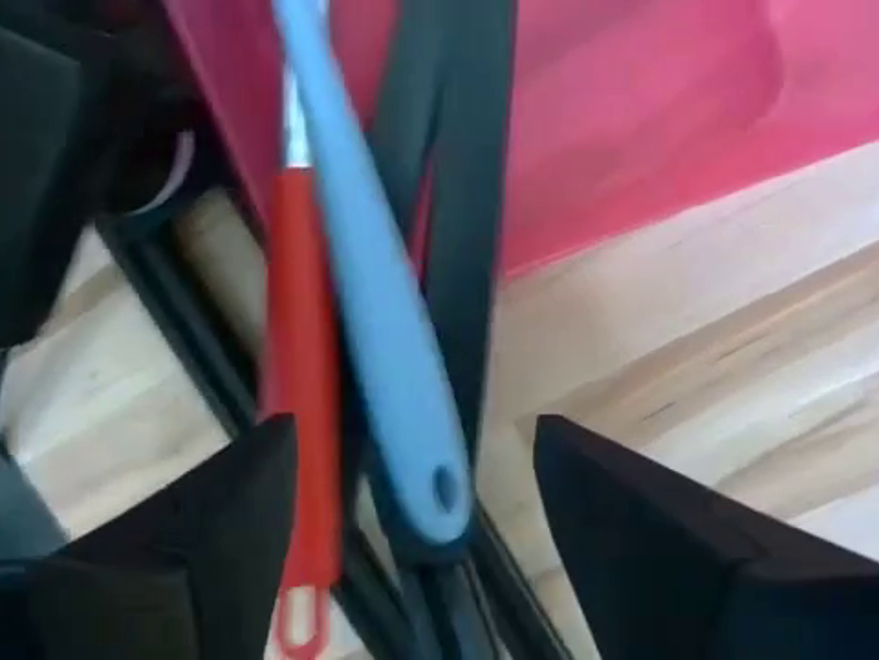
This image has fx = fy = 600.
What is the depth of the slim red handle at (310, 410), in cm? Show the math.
Physical size ≈ 2.1 cm
Edges: (262, 410), (339, 410)
Size in pixels = 339 - 262 = 77 px
Distance = focal length * physical size / size in pixels = 600 * 2.1 / 77 = 16.4 cm
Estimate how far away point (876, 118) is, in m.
0.204
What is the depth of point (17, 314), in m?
0.124
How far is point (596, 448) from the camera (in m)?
0.089
